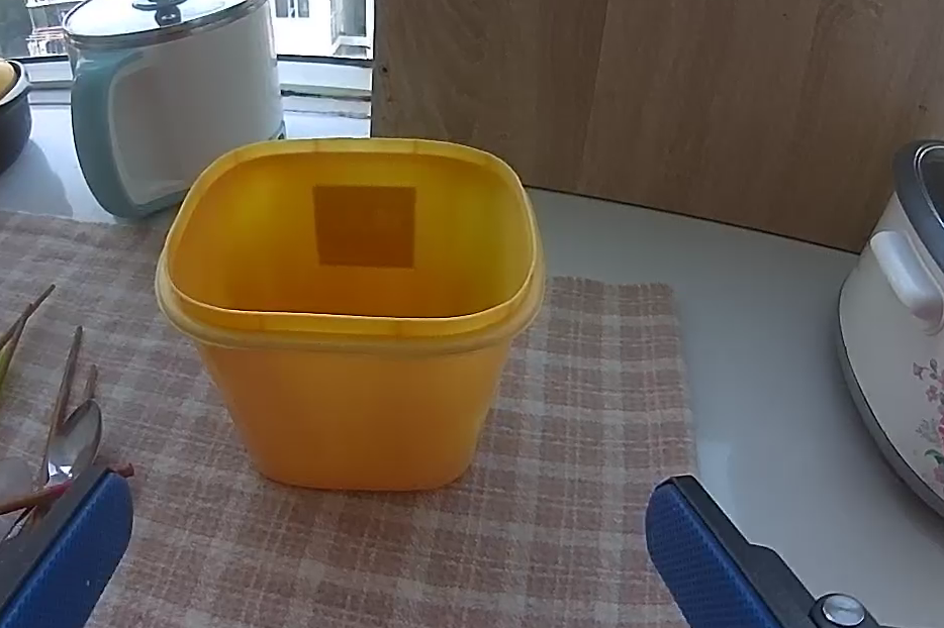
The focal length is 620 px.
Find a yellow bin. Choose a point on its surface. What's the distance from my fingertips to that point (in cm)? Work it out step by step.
Where the fingertips would meet: pixel (389, 461), depth ≈ 12.9 cm
Yellow bin: pixel (354, 293), depth ≈ 32.0 cm
Ahead = object depth - fingertip depth = 32.0 - 12.9 = 19.1 cm
Right of the fingertips ≈ -1.7 cm
Down from the fingertips ≈ -3.5 cm
Total distance = √(ahead² + right² + down²) = √(19.1² + (-1.7)² + (-3.5)²) = 19.5 cm
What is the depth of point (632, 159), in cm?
45.0
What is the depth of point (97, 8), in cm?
41.3
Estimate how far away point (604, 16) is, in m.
0.393
